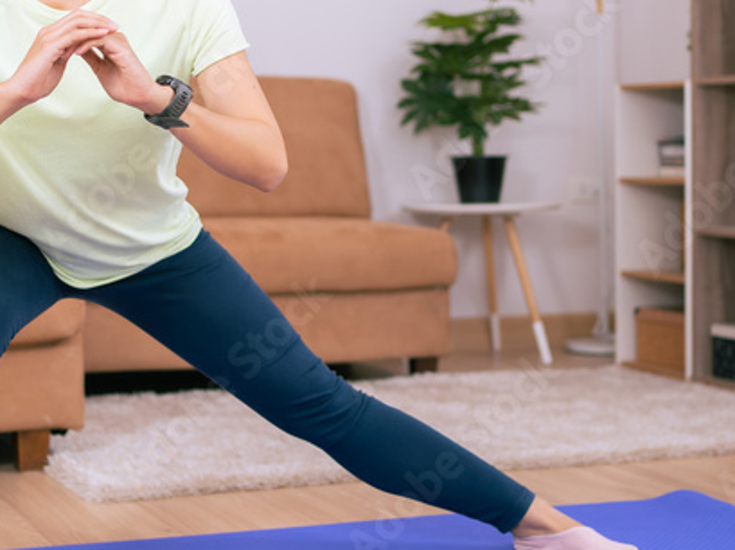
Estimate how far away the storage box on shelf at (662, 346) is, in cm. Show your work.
Opposite edges: (659, 308), (659, 372)
Actual size ~ 19.0 cm
Size in pixels = 372 - 308 = 64 px
Focal length ~ 1450 px
Depth = focal length * actual size / size in pixels = 1450 * 19.0 / 64 = 430.5 cm
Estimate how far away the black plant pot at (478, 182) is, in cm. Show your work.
Opposite edges: (450, 160), (507, 160)
Actual size ~ 17.4 cm
Size in pixels = 507 - 450 = 57 px
Depth = focal length * actual size / size in pixels = 1450 * 17.4 / 57 = 442.6 cm
